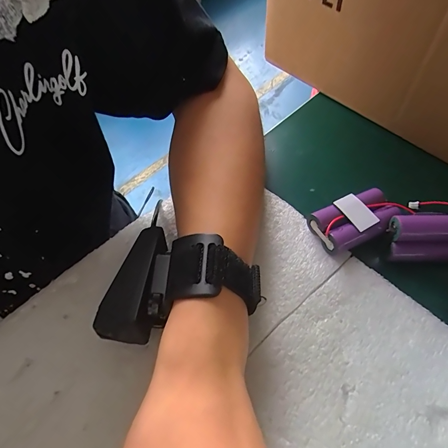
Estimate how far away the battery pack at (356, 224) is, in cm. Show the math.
Edges: (322, 245), (400, 205)
Real size ~ 6.6 cm
Size in pixels = sqrt((400 - 322)**2 + (245 - 205)**2) = 88 px
Focal length ~ 310 px
Depth = focal length * real size / size in pixels = 310 * 6.6 / 88 = 23.2 cm
